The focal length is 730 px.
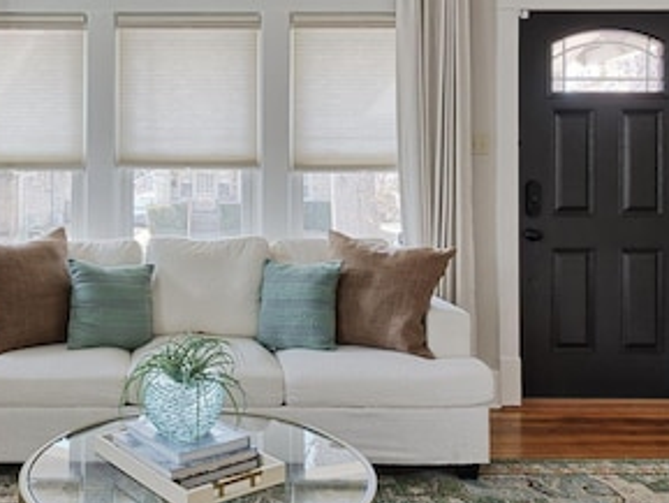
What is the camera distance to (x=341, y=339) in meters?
3.31

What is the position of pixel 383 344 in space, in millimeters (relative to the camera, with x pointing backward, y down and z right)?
(-3233, 383, 184)

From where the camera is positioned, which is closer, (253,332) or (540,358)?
(253,332)

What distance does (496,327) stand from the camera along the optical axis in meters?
4.10

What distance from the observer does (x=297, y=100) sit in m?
3.83

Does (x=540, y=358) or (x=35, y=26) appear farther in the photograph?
(x=540, y=358)

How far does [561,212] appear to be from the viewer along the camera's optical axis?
164 inches

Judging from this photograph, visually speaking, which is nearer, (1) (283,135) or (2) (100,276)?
(2) (100,276)

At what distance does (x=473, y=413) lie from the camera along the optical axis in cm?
306

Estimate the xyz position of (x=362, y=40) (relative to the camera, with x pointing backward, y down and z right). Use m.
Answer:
(-3.86, -1.12, 0.14)

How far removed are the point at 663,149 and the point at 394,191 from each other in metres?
1.43

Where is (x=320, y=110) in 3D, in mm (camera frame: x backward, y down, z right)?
(-3853, -753, -83)

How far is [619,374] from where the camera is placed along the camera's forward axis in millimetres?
4322

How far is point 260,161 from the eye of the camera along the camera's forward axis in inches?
150

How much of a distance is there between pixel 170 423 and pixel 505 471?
1736 millimetres

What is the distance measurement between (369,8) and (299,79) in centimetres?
53

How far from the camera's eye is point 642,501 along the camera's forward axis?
3.04 meters

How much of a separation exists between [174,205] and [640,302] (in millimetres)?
2529

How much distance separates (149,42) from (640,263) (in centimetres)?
286

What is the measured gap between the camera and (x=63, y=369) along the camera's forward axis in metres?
2.75

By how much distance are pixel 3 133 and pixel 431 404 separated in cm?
245
